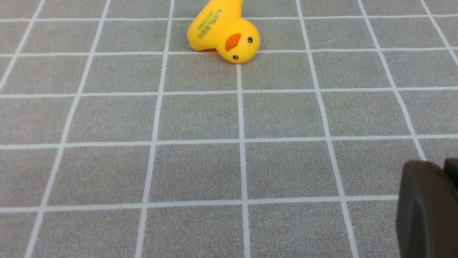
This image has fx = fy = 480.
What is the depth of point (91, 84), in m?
0.305
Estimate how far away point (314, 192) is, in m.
0.247
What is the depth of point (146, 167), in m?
0.258
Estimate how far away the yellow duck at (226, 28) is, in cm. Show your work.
Real size ≈ 4.4 cm
Edges: (203, 9), (256, 52)
Size in pixels = √((256 − 203)² + (52 − 9)²) = 68 px
Distance = focal length × real size / size in pixels = 480 × 4.4 / 68 = 31.1 cm
